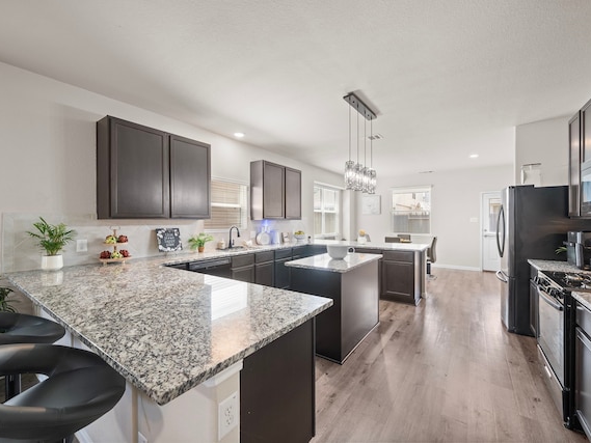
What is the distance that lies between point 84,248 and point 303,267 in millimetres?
2205

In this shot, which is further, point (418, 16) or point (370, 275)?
point (370, 275)

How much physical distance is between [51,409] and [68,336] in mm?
1312

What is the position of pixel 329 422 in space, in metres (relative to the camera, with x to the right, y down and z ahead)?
(0.23, 1.32, 1.75)

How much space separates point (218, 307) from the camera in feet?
4.29

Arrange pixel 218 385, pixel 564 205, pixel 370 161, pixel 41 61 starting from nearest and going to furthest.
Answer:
pixel 218 385, pixel 41 61, pixel 564 205, pixel 370 161

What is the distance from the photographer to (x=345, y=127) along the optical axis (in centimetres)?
377

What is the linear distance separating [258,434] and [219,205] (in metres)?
3.47

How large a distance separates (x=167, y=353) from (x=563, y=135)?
468 centimetres

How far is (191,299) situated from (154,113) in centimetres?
284

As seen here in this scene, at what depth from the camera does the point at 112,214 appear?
2717mm

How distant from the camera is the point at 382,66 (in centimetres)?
226

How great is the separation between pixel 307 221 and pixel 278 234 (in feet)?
4.11

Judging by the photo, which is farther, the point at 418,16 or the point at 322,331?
the point at 322,331

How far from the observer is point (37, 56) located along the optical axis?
7.33ft

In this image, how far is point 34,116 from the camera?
8.19ft

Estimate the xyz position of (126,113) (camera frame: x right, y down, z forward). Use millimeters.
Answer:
(-1908, -1223, 3108)

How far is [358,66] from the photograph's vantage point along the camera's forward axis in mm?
2273

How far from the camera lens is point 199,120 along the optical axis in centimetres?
357

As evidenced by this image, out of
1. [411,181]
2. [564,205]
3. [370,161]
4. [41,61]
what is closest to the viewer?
[41,61]

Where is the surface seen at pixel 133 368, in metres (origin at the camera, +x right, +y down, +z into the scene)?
(-0.45, 0.41, 0.76)

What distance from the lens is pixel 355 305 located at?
276cm

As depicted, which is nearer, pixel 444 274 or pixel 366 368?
pixel 366 368
